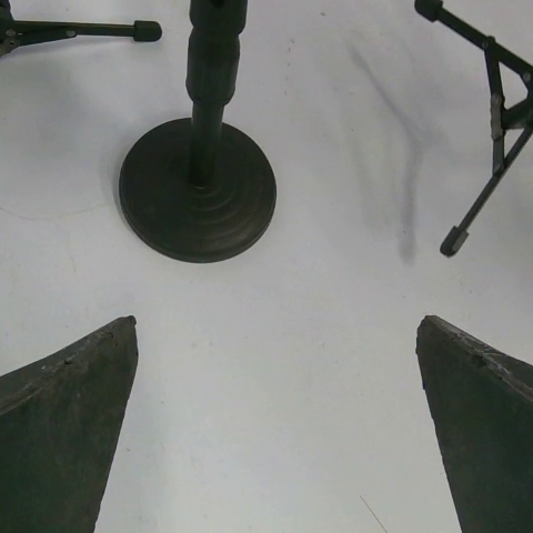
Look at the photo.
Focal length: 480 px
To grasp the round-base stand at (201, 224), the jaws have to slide left.
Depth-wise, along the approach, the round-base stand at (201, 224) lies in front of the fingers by 14.9cm.
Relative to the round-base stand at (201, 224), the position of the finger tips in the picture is lower.
